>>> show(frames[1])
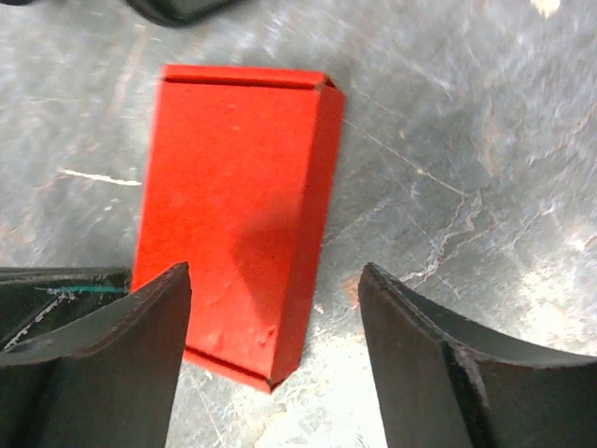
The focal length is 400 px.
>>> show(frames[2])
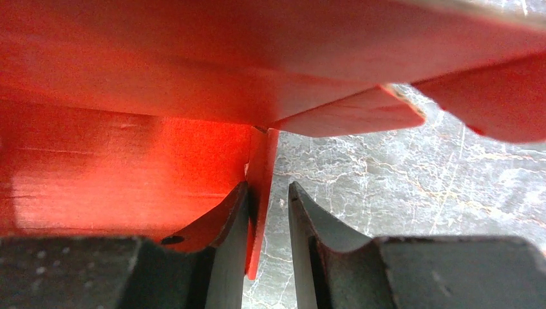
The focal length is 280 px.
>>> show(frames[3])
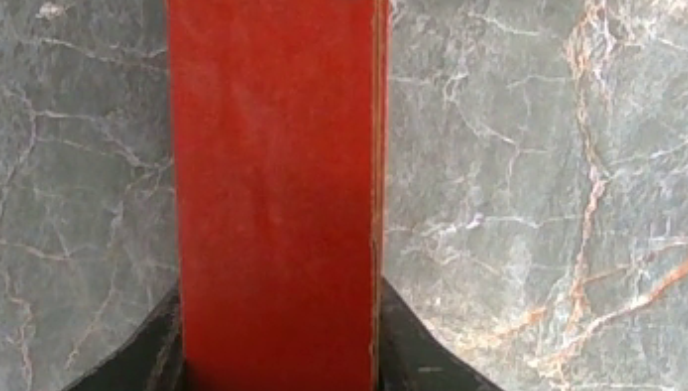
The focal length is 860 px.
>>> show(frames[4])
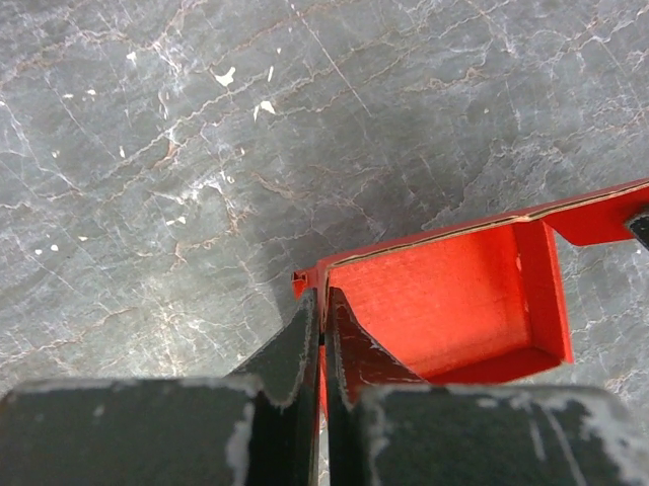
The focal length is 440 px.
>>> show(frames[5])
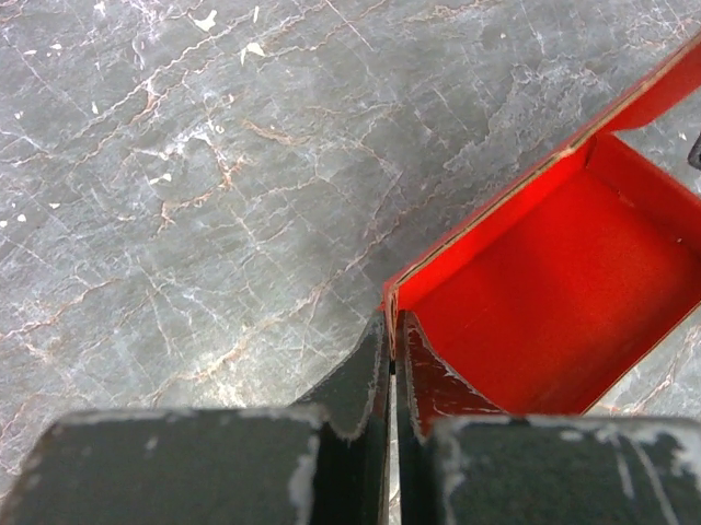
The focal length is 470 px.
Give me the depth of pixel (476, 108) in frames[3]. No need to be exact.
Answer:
approx. 178 mm
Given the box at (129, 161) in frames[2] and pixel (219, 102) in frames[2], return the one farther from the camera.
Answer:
the box at (129, 161) in frames[2]
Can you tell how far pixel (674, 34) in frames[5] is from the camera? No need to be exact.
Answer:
approx. 237 mm
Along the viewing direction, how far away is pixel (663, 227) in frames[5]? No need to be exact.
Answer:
approx. 196 mm
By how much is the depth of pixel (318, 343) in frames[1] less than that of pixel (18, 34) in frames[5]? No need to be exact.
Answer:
40 mm
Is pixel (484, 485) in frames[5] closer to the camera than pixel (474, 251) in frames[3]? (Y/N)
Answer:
Y
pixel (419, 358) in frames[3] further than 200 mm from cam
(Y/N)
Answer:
N
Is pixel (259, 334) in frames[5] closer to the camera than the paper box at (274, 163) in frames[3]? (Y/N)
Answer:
N
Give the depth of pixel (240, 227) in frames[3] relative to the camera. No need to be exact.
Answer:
approx. 97 mm
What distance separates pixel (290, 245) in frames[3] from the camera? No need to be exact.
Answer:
approx. 97 mm
